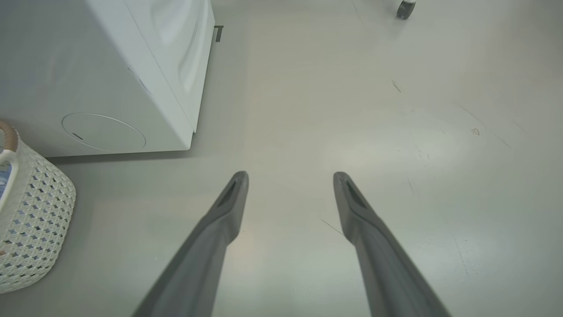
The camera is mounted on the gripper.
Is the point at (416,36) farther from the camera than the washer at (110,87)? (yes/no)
Yes

